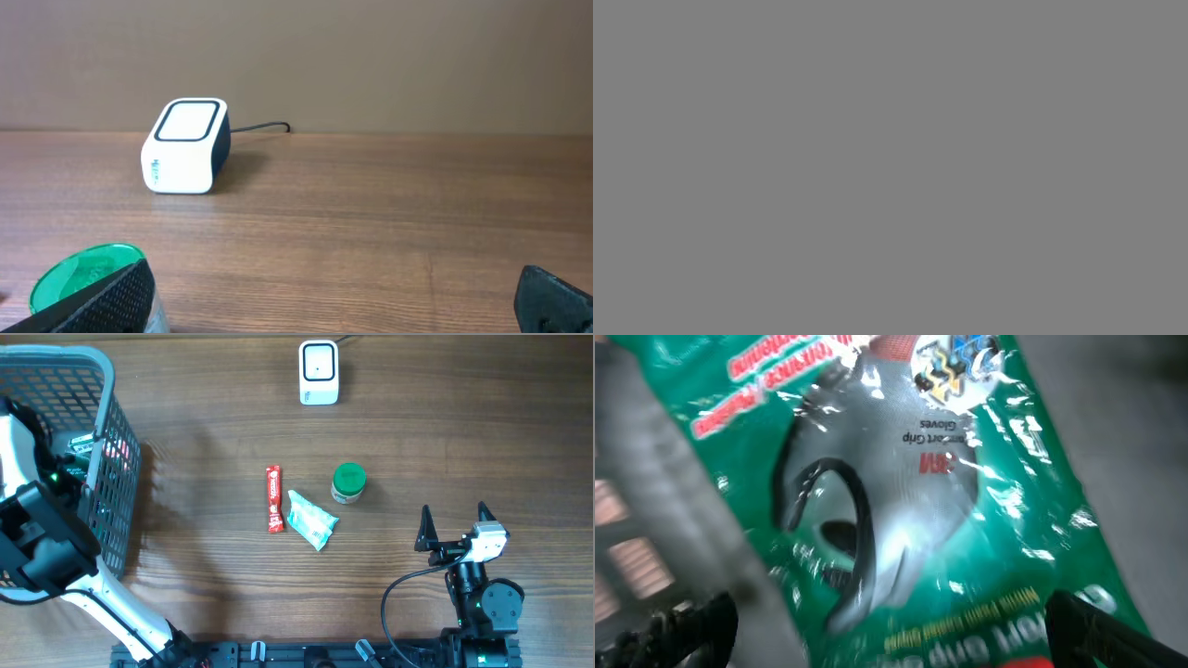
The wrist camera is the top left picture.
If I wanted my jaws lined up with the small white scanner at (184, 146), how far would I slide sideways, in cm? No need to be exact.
left 19 cm
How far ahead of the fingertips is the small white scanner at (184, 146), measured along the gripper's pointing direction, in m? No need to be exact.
0.35 m
